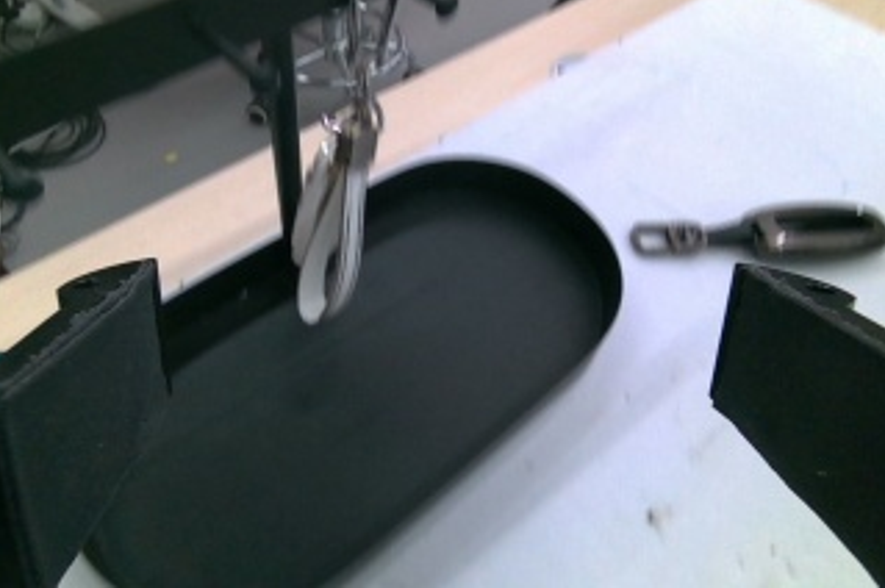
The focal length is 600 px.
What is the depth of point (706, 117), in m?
0.441
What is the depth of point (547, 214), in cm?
36.6
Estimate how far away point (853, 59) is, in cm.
48.9
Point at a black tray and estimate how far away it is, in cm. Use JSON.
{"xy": [328, 420], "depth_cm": 29.5}
